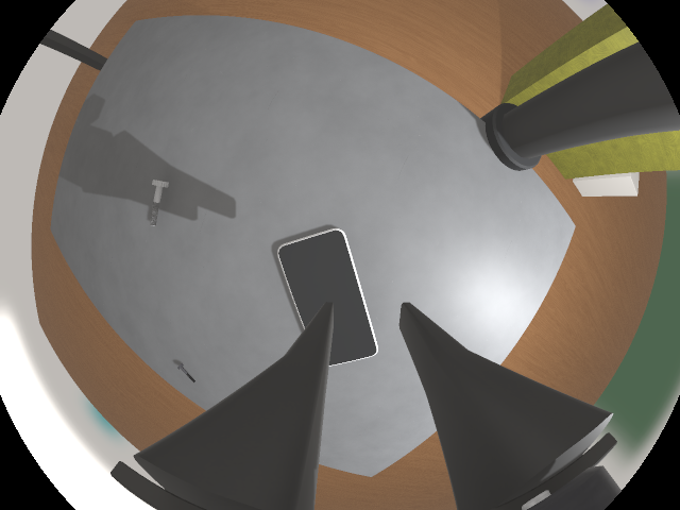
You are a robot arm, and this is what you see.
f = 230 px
camera depth of the phone @ [335, 281] ... 23.8 centimetres
camera depth of the surface at [208, 95] ... 21.4 centimetres
camera depth of the bolt @ [157, 200] ... 22.3 centimetres
